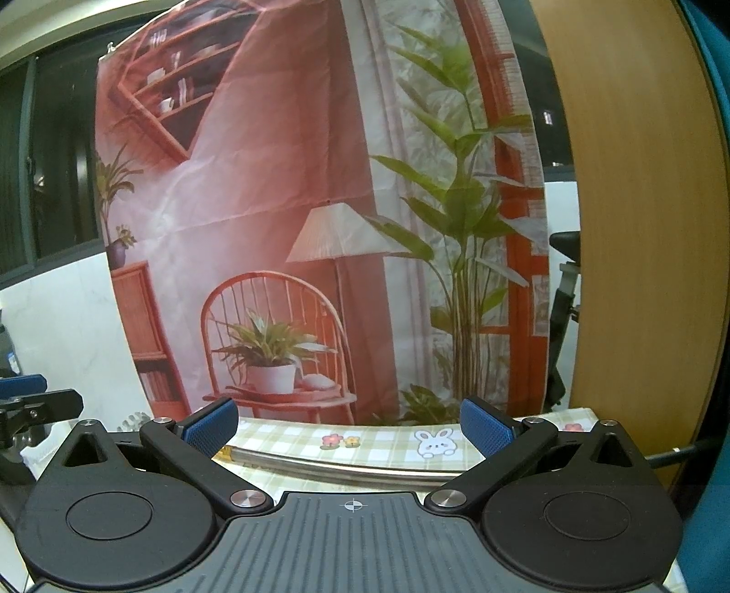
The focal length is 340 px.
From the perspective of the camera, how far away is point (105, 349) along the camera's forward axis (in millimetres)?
1254

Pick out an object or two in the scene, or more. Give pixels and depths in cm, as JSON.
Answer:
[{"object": "white wall", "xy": [59, 329], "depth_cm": 113.3}, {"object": "rail", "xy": [365, 470], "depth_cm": 50.5}]

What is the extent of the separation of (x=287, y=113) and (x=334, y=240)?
0.33 m

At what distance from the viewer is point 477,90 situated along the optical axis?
0.59m

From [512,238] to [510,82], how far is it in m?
0.37

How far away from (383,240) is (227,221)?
0.39 meters

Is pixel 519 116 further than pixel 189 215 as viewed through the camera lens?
No

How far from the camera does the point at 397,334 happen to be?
0.80 m

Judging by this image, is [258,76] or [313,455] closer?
[313,455]

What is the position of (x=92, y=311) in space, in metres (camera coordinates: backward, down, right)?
(-1.202, -0.038, -1.146)

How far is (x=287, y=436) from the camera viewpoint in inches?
26.59

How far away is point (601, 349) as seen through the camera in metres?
0.51

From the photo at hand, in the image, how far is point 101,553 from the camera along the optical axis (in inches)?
1.31

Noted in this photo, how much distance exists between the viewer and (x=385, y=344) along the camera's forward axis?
81.3cm

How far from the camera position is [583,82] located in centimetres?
37.5

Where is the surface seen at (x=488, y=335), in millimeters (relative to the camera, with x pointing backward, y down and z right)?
(-754, 37, 321)

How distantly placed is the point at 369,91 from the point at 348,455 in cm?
75.3
